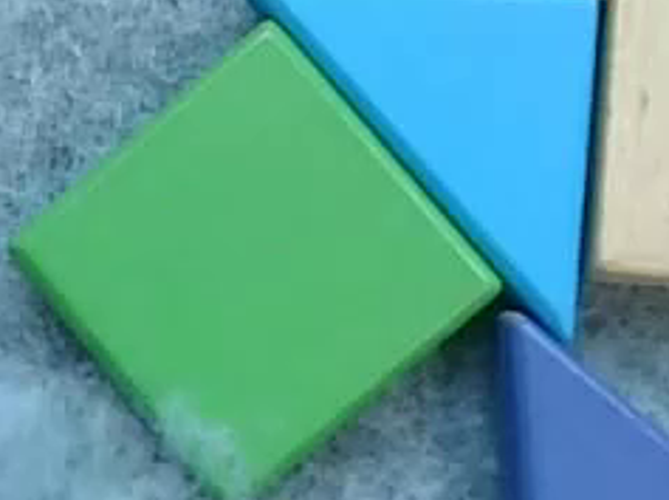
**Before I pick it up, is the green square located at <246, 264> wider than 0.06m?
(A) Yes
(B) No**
(B) No

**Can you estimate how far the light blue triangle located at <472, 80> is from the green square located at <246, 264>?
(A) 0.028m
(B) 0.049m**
(A) 0.028m

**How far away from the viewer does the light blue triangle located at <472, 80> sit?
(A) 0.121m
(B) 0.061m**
(A) 0.121m

